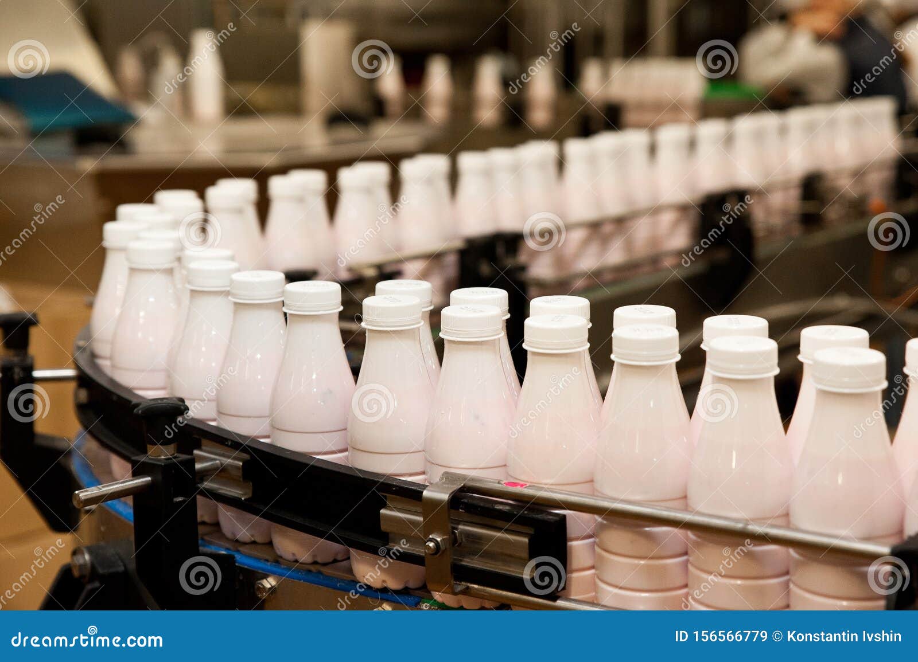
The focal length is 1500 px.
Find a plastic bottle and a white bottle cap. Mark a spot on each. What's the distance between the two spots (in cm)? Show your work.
Plastic bottle: at (468, 407), depth: about 91.0 cm
White bottle cap: at (743, 357), depth: about 83.7 cm
Difference in the image plane: about 15.6 cm
Depth difference = 91.0 - 83.7 = 7.3 cm
Straight-line distance = sqrt(difference in the image plane^2 + depth difference^2) = sqrt(15.6^2 + 7.3^2) = 17.2 cm
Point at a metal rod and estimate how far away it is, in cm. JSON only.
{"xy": [674, 516], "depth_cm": 81.0}
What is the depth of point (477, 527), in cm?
87.0
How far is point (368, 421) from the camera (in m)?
0.935
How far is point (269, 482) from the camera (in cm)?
95.1
